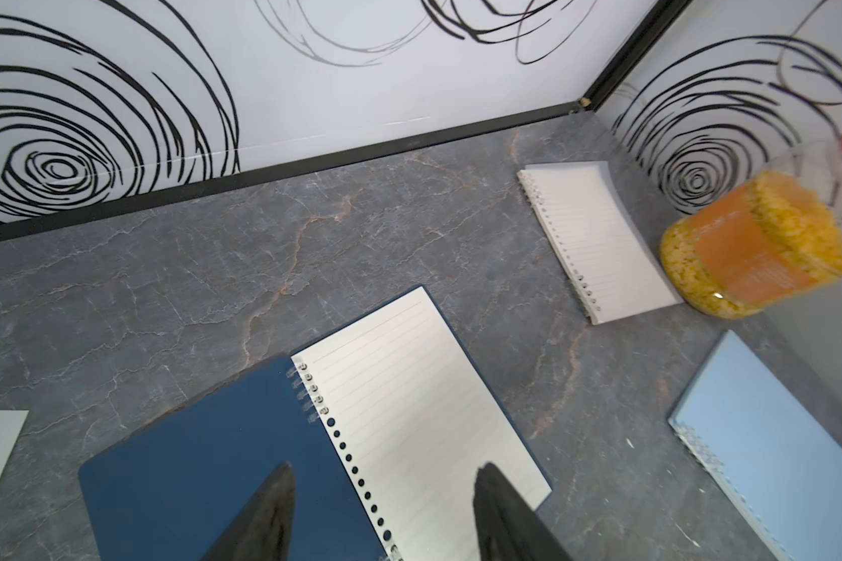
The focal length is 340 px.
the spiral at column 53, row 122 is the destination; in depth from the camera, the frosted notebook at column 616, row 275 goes closer
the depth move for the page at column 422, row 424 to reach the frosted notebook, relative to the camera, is farther
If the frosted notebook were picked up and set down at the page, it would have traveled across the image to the left.
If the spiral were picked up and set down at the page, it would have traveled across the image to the right.
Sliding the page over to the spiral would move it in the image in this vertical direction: up.
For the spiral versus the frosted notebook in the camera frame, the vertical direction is up.
